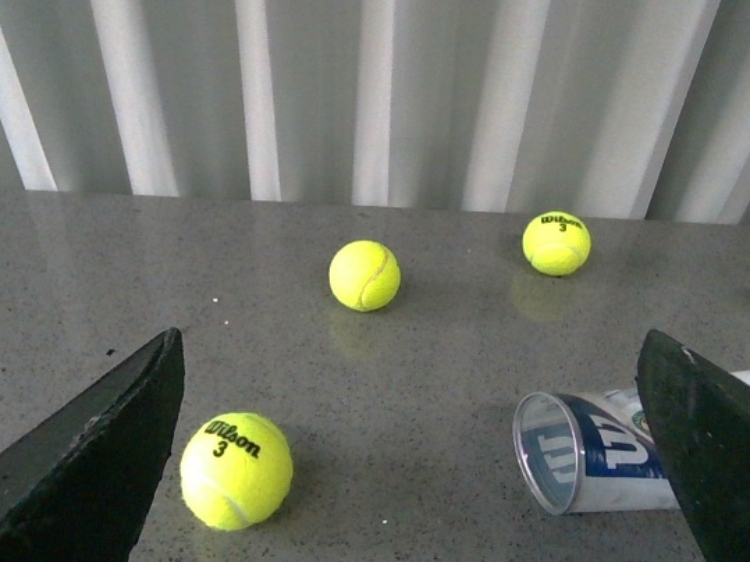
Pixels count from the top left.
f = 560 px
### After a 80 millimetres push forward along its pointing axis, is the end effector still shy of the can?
yep

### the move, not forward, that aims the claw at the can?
Shift it 129 millimetres to the right and 197 millimetres down.

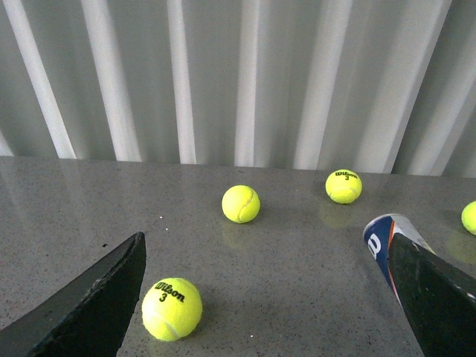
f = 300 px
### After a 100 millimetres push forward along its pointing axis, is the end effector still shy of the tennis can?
yep

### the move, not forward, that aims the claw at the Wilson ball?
Shift it 78 millimetres to the left and 203 millimetres down.

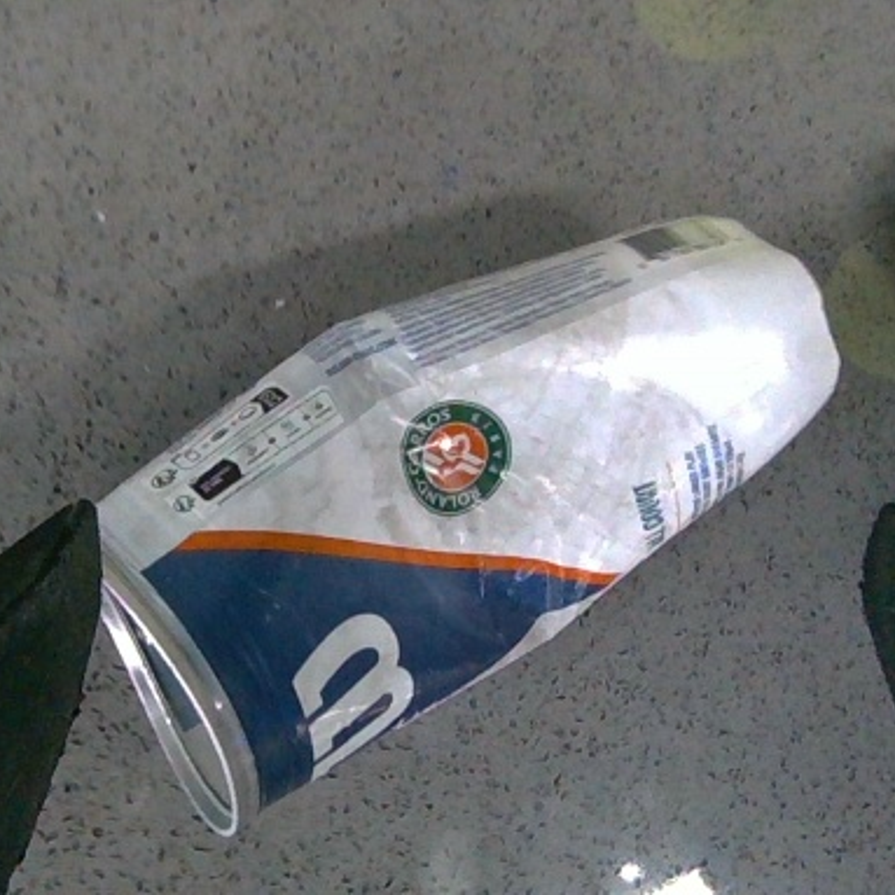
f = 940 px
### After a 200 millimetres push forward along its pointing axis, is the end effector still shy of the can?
nope

